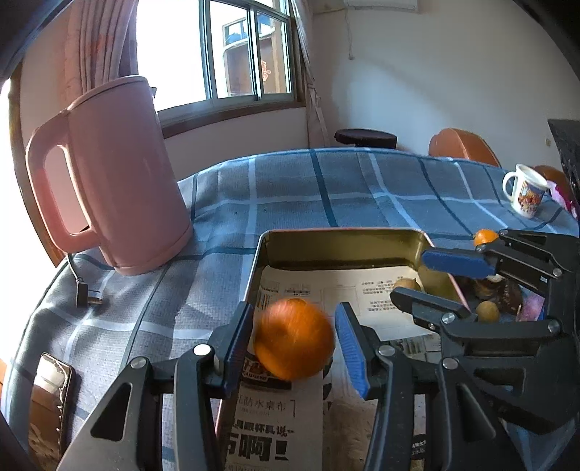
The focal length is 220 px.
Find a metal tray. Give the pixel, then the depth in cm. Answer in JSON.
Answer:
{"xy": [341, 243], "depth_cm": 19.8}

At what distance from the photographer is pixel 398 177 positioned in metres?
0.336

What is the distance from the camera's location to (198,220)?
0.310 m

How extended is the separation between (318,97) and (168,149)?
1.853 m

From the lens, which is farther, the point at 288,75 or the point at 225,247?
the point at 288,75

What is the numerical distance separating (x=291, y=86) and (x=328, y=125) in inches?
27.25

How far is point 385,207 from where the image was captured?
0.974 feet

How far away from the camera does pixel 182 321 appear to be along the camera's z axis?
172mm

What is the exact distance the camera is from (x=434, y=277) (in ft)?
0.518

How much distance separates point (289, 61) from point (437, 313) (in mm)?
2448

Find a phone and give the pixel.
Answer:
[47, 391]

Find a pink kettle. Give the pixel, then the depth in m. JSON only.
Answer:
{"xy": [109, 174], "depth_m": 0.163}

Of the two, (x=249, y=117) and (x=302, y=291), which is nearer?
(x=302, y=291)

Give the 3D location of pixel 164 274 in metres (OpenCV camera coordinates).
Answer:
(-0.146, 0.028, 0.224)

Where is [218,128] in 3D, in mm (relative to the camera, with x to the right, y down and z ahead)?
(-439, -727, 1136)

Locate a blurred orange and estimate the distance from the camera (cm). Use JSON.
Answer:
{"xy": [294, 339], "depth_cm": 9.7}

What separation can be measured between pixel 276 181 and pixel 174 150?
907mm

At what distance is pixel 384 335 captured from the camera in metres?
0.151

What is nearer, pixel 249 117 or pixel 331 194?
pixel 331 194

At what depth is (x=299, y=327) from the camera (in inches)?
3.94

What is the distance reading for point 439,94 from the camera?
150.0 cm
